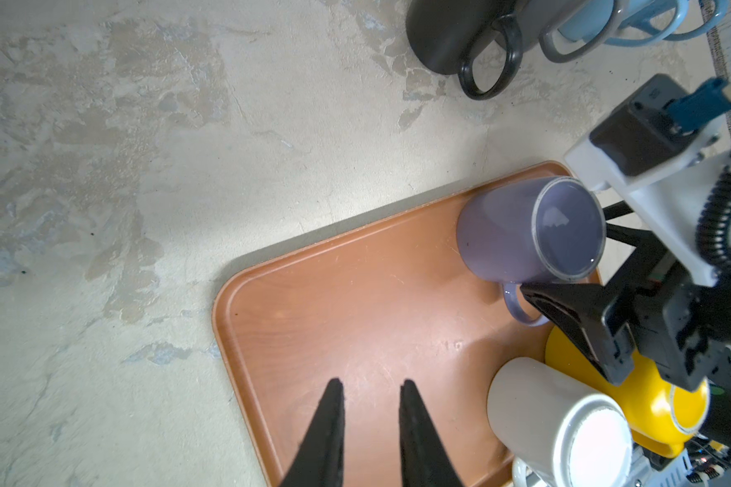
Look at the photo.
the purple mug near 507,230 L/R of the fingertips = right
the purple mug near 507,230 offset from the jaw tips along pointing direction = 14 centimetres
